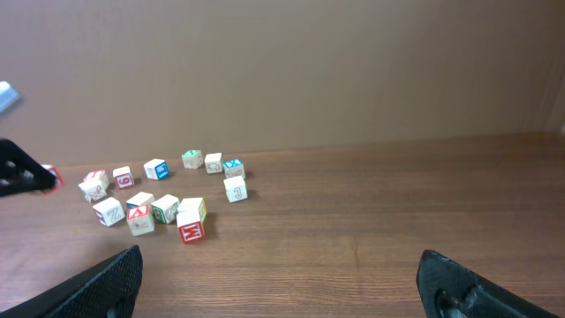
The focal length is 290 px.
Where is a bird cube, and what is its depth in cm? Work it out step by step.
Location: (236, 190)
Edge pixels: (233, 177), (238, 200)
Apparent size = √((238 − 233)² + (200 − 177)²) = 24 px
True size ≈ 3.7 cm
Depth = focal length × true size ÷ apparent size = 290 × 3.7 ÷ 24 = 44.7 cm
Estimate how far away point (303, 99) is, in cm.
58.8
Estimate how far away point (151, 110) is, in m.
0.61
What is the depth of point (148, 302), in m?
0.30
